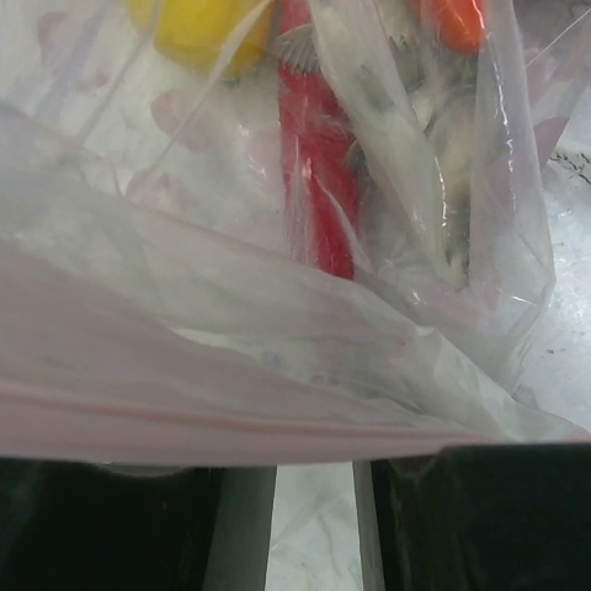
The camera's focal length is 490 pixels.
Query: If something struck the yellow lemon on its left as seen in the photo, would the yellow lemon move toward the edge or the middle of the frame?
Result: the middle
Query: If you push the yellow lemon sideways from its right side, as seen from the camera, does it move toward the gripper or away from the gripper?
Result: away from the gripper
